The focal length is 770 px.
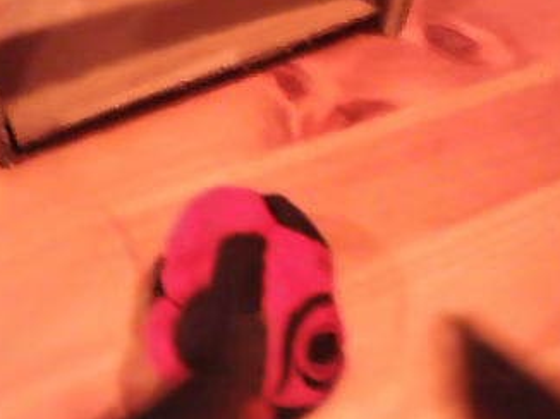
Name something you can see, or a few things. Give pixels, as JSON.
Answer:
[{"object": "ball", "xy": [244, 301]}]

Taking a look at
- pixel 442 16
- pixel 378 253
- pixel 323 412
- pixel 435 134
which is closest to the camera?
pixel 323 412

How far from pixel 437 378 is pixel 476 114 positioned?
0.102 metres

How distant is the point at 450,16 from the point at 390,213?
10.0 centimetres

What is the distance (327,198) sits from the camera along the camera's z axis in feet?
0.809

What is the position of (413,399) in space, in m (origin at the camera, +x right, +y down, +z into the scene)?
(0.037, 0.052, 0.215)

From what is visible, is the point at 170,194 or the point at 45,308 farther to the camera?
the point at 170,194

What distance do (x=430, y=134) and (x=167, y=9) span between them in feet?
0.323

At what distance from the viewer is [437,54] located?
0.288 meters

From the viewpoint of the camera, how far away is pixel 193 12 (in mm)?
257

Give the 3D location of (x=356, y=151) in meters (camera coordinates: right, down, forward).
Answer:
(0.026, -0.019, 0.258)

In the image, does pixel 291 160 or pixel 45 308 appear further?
pixel 291 160

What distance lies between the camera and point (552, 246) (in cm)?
24.8

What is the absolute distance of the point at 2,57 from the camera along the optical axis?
0.235 metres

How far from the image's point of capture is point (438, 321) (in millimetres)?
229

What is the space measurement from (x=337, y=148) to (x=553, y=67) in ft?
0.326

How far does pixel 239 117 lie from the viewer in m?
0.259

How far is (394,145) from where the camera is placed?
261 millimetres
